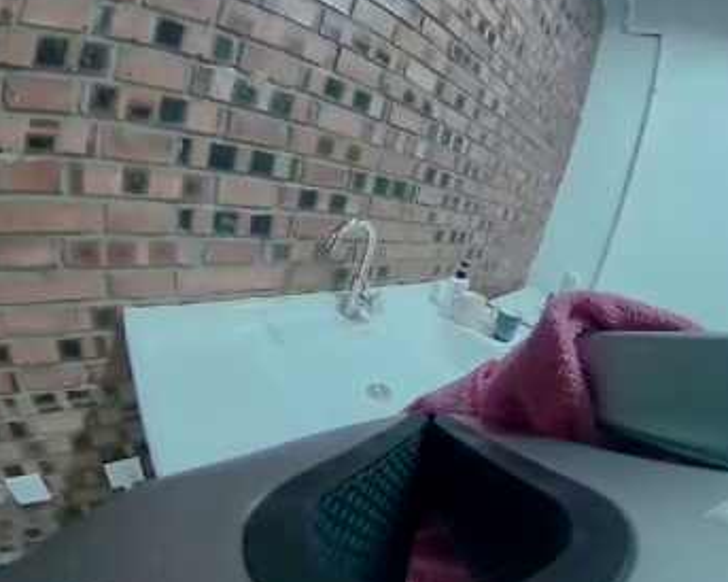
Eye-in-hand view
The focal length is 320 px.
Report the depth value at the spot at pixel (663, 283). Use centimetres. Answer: 116.7
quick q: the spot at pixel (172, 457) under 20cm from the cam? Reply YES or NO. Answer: NO
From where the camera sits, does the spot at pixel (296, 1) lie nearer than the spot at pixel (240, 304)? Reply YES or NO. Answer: YES
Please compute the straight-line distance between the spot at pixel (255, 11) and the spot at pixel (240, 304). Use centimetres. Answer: 55.7
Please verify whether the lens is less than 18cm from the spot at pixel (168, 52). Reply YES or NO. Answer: NO
